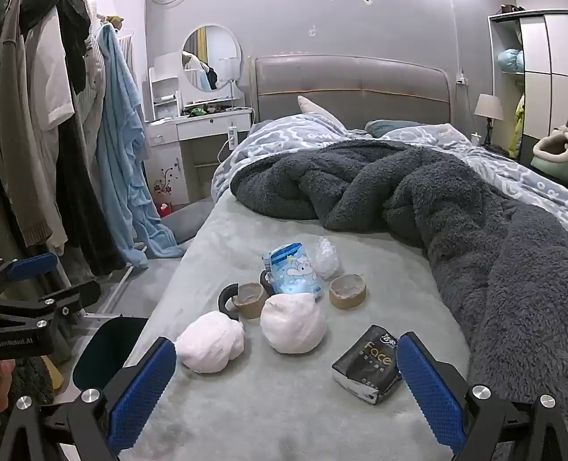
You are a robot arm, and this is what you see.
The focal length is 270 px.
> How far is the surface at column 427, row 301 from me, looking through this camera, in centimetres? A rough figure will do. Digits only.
31
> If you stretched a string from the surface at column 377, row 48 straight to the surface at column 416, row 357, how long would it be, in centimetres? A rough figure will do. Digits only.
223
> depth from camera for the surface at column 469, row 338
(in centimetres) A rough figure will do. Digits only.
23
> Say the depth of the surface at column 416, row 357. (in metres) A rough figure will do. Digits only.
0.09
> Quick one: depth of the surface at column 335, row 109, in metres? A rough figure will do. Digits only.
1.70
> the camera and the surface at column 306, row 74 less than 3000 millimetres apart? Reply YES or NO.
YES
